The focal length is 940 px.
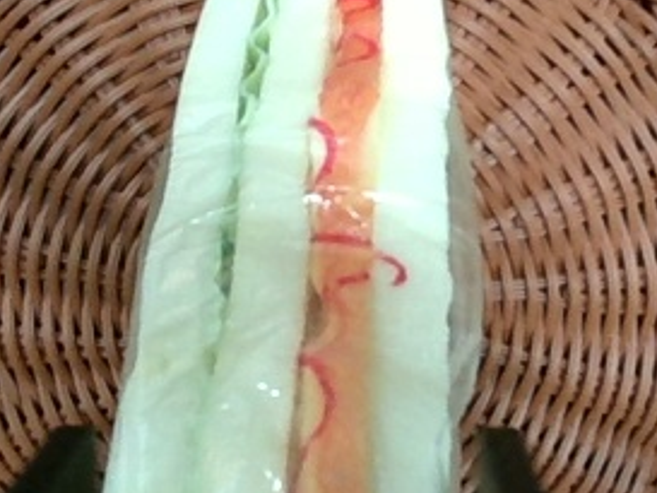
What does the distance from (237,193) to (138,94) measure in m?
0.081

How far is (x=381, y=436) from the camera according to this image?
5.22 inches

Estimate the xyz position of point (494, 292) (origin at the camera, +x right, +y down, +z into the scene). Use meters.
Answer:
(0.041, 0.011, 0.228)

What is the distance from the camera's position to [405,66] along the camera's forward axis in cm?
16.0

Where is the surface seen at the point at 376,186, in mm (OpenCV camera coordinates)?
(8, -10, 150)

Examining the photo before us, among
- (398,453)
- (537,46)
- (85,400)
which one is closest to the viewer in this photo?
(398,453)

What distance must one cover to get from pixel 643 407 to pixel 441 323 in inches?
4.56

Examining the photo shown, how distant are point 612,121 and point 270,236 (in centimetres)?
10.9

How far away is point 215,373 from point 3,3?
12.7 centimetres

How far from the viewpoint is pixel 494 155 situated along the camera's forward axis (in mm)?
223

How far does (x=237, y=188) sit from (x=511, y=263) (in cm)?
9.4

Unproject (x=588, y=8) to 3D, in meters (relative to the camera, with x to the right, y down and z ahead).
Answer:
(0.062, -0.057, 0.215)

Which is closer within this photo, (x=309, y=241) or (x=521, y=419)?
(x=309, y=241)

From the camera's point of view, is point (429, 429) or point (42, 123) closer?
point (429, 429)

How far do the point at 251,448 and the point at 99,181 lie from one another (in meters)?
0.118

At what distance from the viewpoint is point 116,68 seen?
22.1 centimetres

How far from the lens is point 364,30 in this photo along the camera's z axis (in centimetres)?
16.6

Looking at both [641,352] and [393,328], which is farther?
[641,352]

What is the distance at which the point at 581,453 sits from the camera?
0.236m

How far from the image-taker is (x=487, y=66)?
0.219m

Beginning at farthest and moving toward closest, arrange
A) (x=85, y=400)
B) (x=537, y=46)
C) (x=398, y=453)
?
(x=85, y=400), (x=537, y=46), (x=398, y=453)

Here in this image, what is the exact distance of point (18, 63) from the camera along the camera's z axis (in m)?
0.224

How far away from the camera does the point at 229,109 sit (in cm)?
16.4
